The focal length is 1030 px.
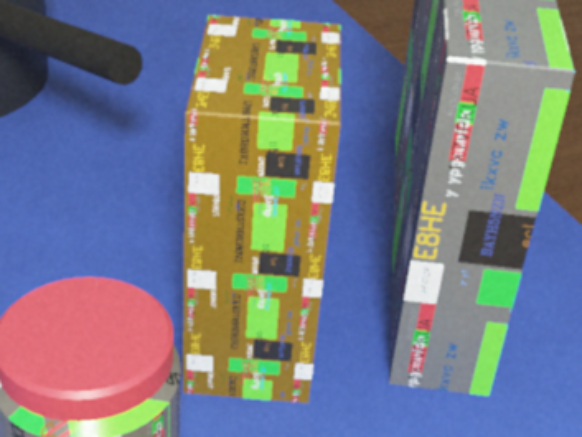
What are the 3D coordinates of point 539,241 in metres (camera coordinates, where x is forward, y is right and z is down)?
(0.641, 0.153, 0.014)

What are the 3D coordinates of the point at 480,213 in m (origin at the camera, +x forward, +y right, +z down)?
(0.463, 0.085, -0.002)

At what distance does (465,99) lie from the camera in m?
0.431

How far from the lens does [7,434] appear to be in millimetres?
370

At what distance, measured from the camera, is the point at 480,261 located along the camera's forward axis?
478 mm

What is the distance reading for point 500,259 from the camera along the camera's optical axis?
477mm

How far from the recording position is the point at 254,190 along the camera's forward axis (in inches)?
17.30

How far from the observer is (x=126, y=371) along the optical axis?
0.358 metres

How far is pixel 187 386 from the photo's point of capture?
1.675 feet

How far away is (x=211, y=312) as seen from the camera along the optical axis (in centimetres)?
48.1
